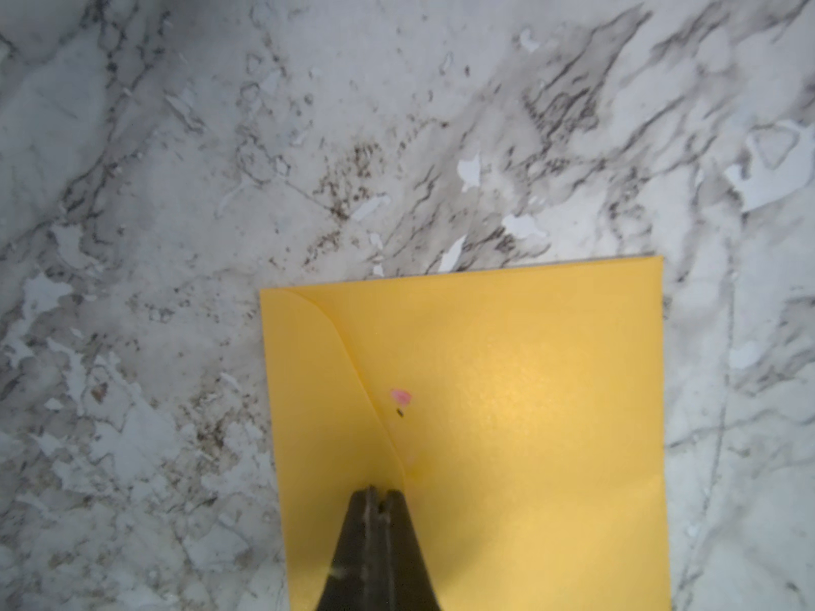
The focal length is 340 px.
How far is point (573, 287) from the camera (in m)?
0.08
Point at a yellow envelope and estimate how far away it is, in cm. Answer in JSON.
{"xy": [511, 396], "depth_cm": 8.6}
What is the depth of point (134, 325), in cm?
9.0
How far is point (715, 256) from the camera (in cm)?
8.5
